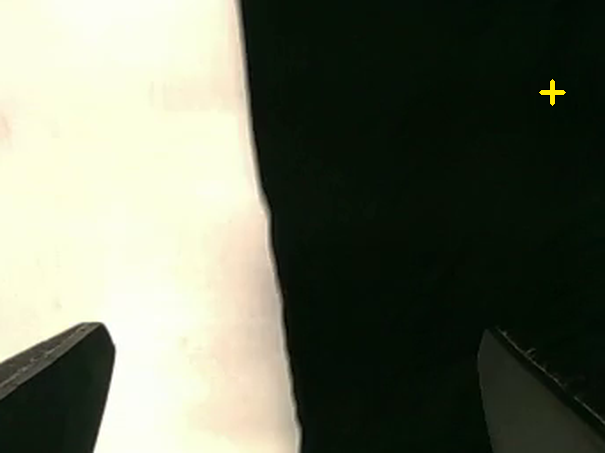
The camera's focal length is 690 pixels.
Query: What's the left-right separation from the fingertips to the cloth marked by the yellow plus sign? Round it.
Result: 3 in right.
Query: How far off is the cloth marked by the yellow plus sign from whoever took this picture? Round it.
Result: 8 in.
